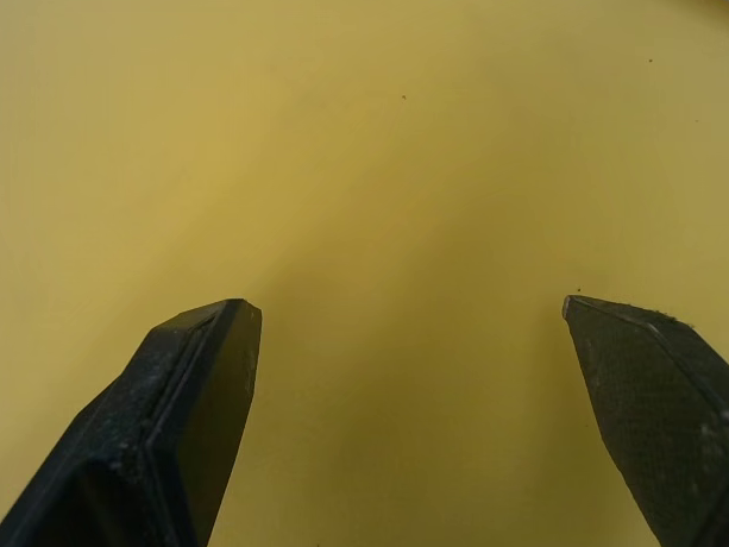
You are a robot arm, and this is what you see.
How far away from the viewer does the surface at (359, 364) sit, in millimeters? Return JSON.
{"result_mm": 104}

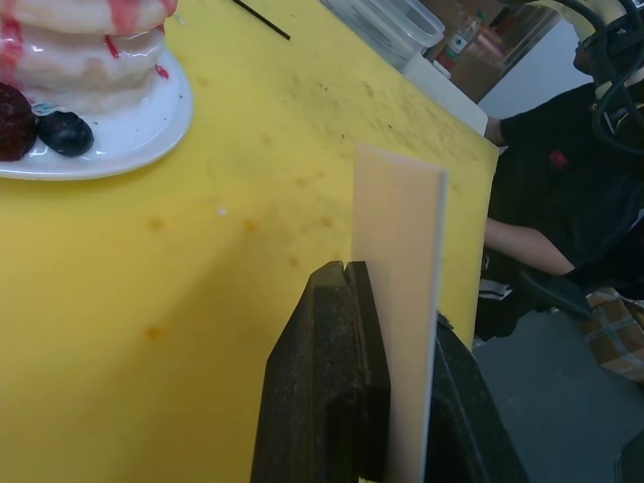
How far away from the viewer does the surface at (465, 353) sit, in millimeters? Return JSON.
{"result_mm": 68}

